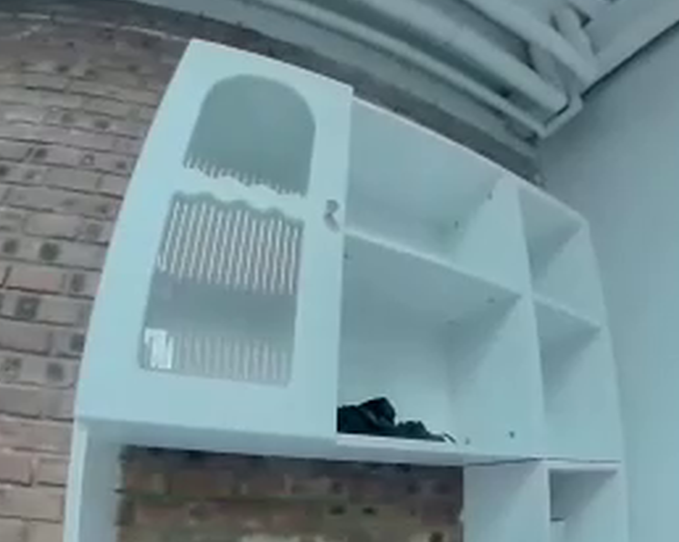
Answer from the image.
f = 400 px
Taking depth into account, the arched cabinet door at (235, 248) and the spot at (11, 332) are 49.9 cm apart.
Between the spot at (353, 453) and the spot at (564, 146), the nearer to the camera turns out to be the spot at (353, 453).
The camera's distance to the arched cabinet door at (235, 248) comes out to 54.0 cm.
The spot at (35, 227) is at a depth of 75.8 cm.
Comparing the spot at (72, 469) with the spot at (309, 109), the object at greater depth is the spot at (309, 109).
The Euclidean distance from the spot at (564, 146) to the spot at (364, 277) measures 132.8 cm.
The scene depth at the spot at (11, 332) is 64.4 cm.
